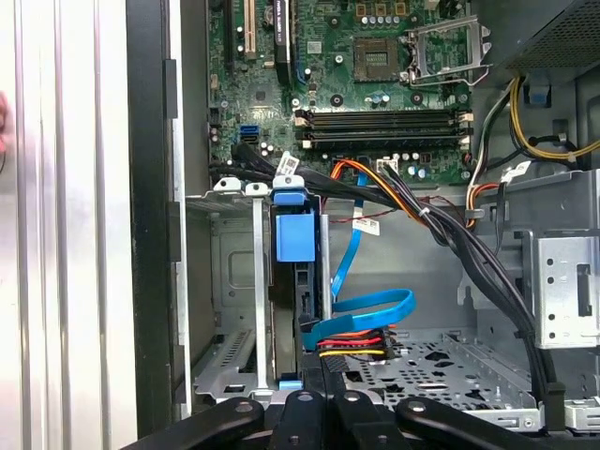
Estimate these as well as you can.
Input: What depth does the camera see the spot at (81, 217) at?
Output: approx. 37.0 cm
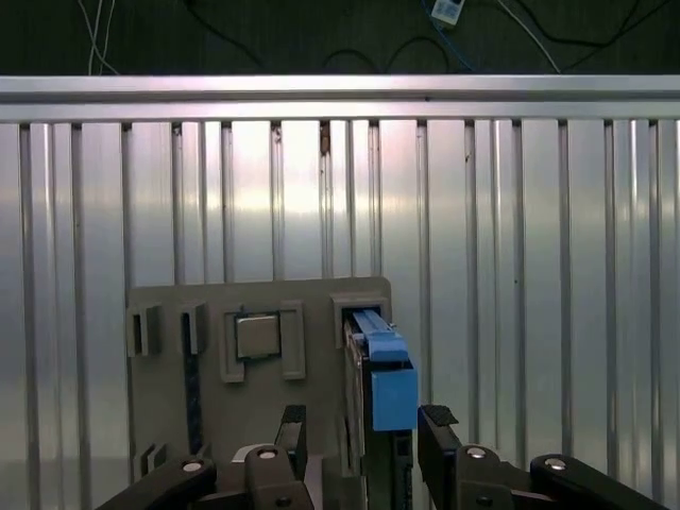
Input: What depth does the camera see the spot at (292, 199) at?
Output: approx. 34.3 cm
